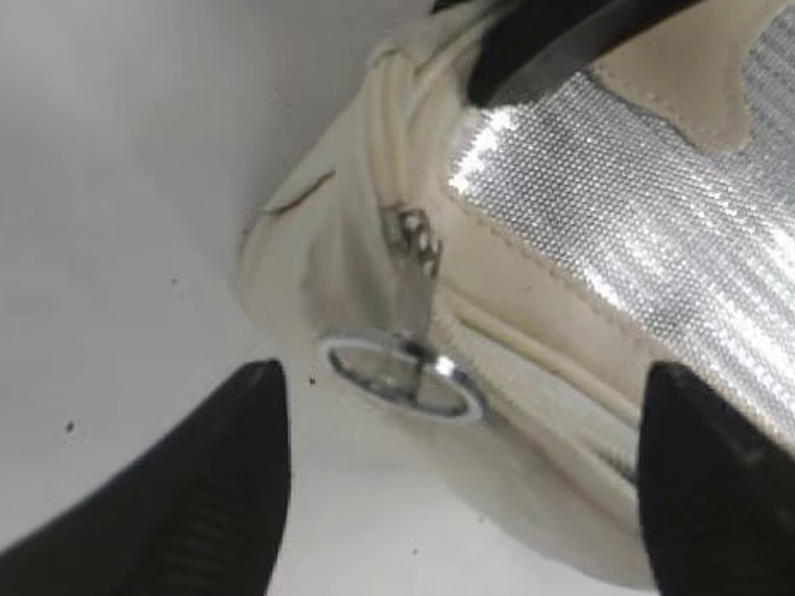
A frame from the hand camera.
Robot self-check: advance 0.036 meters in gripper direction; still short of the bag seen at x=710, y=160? yes
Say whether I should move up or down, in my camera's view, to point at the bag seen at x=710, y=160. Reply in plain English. To point straight at the bag seen at x=710, y=160, the robot's hand shifts in its camera picture up.
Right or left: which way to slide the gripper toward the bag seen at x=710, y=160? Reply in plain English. Relative to my fingers, the bag seen at x=710, y=160 is on my right.
